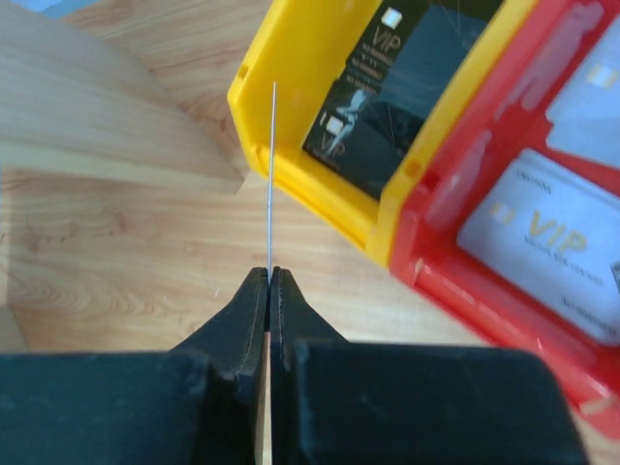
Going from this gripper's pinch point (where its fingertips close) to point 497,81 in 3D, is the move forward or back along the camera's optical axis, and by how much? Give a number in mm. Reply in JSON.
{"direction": "forward", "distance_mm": 23}

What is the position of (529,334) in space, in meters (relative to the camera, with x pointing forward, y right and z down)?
(0.197, 0.098, 0.046)

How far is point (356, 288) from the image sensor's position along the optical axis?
279mm

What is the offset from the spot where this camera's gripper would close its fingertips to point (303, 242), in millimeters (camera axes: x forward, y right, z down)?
(152, 16, -10)

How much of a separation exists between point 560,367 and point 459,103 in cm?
12.1

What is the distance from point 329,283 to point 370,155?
0.294 ft

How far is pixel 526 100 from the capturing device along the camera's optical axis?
19.8 cm

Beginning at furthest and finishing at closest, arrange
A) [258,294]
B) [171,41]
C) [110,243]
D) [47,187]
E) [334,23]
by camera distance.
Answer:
[47,187]
[110,243]
[171,41]
[334,23]
[258,294]

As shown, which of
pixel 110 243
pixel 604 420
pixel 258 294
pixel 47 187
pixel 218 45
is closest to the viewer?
pixel 258 294

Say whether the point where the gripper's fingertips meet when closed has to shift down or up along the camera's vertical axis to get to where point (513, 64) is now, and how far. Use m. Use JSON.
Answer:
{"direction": "up", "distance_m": 0.083}

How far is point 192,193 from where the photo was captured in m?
0.357

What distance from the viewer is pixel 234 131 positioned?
0.334 meters

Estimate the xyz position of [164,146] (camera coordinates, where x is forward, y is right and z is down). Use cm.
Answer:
(27.9, -10.1, -5.9)

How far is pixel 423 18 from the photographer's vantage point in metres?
0.256

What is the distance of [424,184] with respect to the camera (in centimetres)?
18.2

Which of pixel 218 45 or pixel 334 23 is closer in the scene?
pixel 334 23

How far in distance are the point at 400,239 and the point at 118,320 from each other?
1.063 ft

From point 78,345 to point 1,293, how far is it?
20.1cm

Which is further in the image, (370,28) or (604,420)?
(370,28)

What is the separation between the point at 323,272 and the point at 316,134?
0.097 m

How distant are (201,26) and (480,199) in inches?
10.74

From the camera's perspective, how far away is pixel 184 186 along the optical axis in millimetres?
282

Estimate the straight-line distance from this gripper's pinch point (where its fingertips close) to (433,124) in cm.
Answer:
10.1

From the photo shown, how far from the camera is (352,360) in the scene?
0.111 ft

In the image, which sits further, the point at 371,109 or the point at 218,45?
the point at 218,45

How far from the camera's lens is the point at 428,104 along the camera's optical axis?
254 mm

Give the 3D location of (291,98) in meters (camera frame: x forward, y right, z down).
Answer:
(0.264, -0.012, -0.085)
